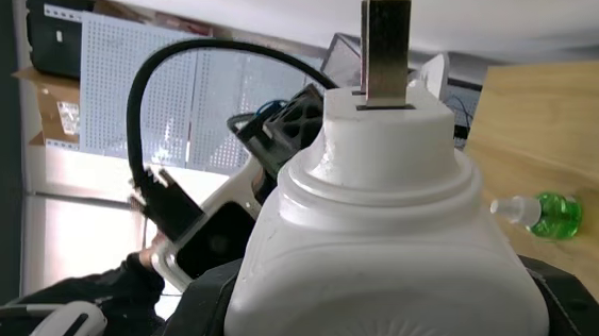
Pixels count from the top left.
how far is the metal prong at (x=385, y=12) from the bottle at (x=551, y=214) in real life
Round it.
The actual distance between the bottle at (x=551, y=214) and the metal prong at (x=385, y=12) is close to 40 cm.
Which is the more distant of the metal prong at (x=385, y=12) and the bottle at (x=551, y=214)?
Of the pair the metal prong at (x=385, y=12) and the bottle at (x=551, y=214), the one farther out is the bottle.
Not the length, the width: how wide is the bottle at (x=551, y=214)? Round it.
The bottle at (x=551, y=214) has a width of 4 cm.
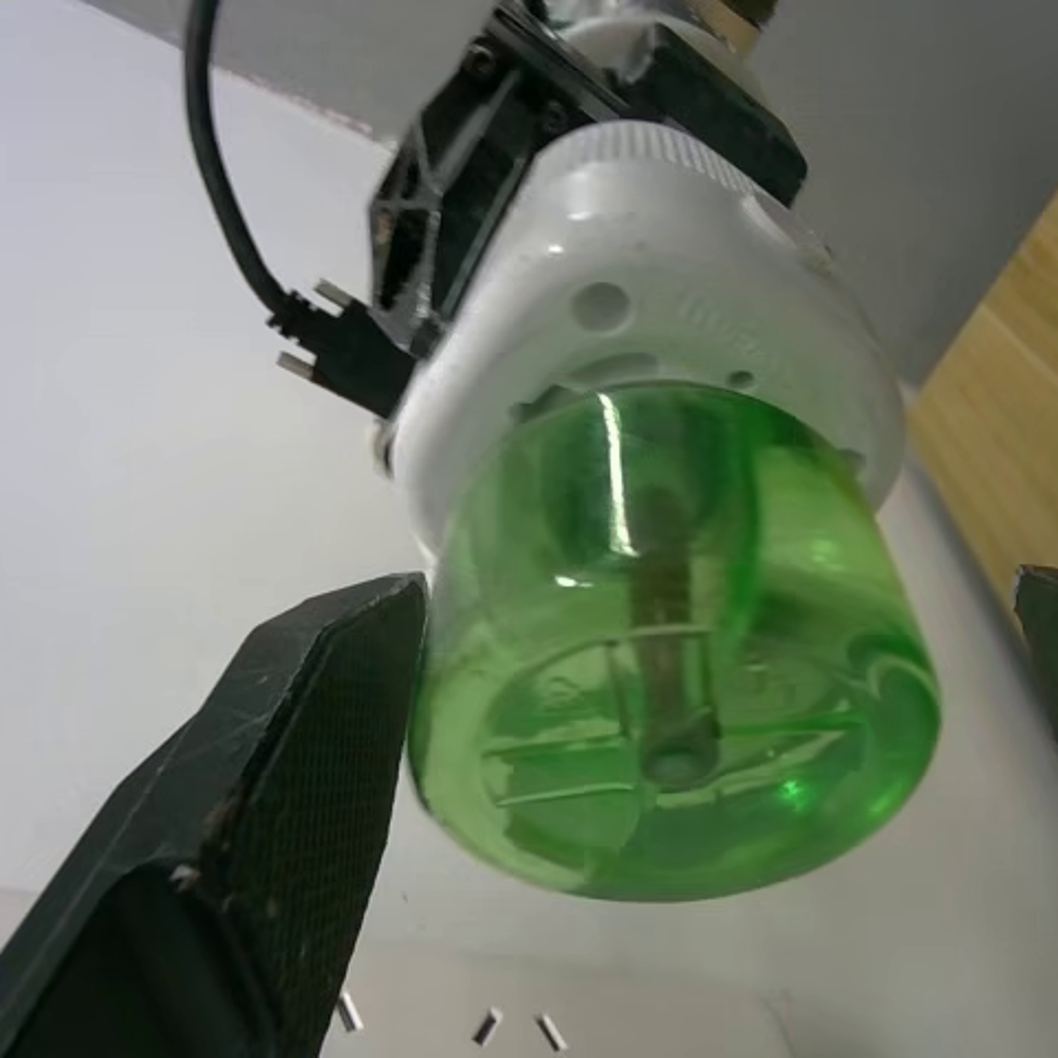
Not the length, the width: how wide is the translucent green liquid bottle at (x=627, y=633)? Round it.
The translucent green liquid bottle at (x=627, y=633) has a width of 5 cm.
